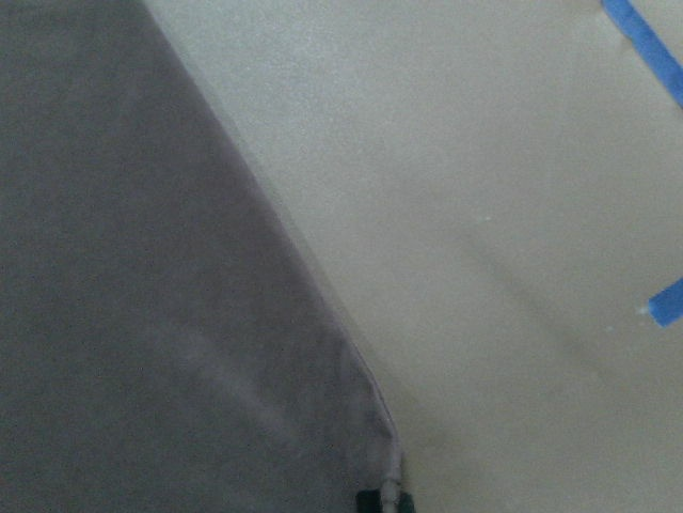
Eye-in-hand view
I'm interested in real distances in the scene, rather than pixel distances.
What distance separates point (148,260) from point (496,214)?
12.1 centimetres
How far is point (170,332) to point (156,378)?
1.5 centimetres
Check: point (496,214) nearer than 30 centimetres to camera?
yes
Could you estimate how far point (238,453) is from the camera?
15.6 centimetres
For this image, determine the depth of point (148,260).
17.0 centimetres
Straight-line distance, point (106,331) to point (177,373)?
2.8 centimetres
